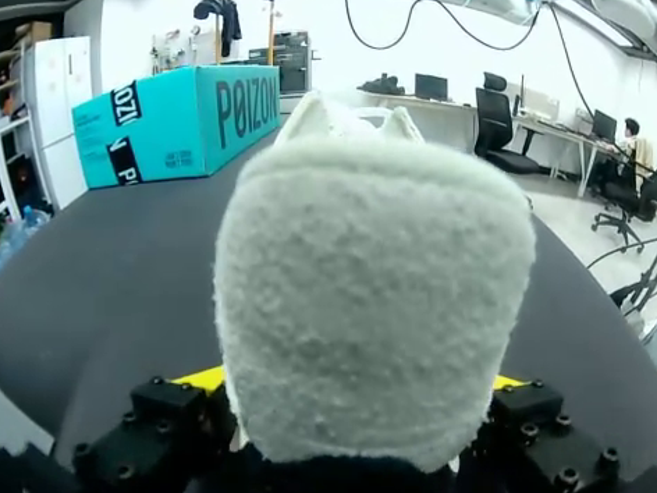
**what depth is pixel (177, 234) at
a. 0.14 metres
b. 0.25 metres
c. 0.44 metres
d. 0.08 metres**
b

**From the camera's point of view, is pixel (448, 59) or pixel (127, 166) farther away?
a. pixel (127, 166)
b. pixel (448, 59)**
b

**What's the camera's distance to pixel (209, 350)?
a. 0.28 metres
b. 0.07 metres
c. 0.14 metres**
c

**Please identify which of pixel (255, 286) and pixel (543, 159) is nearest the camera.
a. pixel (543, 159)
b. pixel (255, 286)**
b

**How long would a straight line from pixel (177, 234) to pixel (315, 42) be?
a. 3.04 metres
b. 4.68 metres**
a

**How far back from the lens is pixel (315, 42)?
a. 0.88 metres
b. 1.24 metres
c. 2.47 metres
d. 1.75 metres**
c

